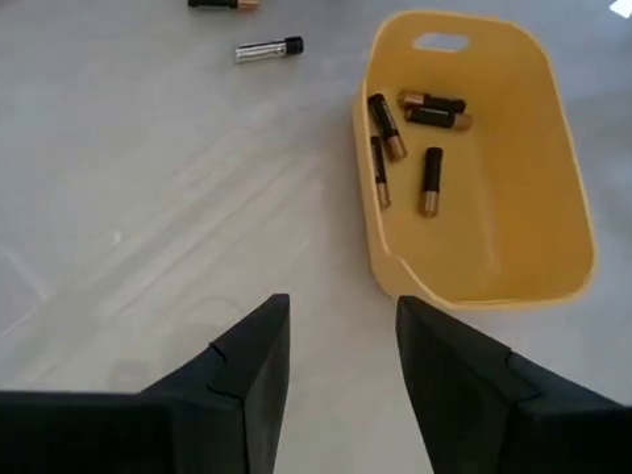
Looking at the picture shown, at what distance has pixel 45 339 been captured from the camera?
0.19 meters

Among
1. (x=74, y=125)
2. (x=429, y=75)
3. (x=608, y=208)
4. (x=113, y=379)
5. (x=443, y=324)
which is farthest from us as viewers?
(x=608, y=208)

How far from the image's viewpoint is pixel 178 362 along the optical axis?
0.677ft

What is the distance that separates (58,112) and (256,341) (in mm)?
210

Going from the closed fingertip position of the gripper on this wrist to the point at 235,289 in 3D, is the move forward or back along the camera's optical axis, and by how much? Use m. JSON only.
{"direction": "forward", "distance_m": 0.113}

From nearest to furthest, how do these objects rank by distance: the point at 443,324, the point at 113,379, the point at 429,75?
the point at 443,324 < the point at 113,379 < the point at 429,75

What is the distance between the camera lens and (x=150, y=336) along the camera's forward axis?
20.6cm

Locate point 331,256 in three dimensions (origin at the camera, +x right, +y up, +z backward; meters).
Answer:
(0.008, -0.011, -0.241)

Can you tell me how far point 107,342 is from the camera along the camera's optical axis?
200mm

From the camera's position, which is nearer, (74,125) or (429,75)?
(74,125)

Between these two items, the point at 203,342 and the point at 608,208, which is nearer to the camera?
the point at 203,342

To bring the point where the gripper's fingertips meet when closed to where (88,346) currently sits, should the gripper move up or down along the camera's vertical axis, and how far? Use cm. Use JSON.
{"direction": "down", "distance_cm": 3.3}

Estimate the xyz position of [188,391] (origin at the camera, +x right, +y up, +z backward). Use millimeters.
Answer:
(-18, -22, -59)

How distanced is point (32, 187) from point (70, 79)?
65mm

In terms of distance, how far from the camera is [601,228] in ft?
0.98

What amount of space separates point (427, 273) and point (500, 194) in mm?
70

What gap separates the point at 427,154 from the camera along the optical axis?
266 millimetres

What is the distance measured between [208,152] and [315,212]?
69 millimetres

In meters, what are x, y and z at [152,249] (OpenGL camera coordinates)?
(-0.085, -0.006, -0.216)

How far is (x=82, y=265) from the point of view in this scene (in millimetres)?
205

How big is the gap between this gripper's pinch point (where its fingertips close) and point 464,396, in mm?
45

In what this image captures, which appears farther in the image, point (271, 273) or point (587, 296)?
point (587, 296)

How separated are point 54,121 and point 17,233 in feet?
0.21

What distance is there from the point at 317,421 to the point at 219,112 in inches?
7.03

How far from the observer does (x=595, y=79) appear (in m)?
0.33

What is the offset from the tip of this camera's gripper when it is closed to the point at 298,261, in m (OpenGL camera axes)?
(-0.014, 0.007, -0.126)

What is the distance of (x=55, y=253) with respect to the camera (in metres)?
0.20
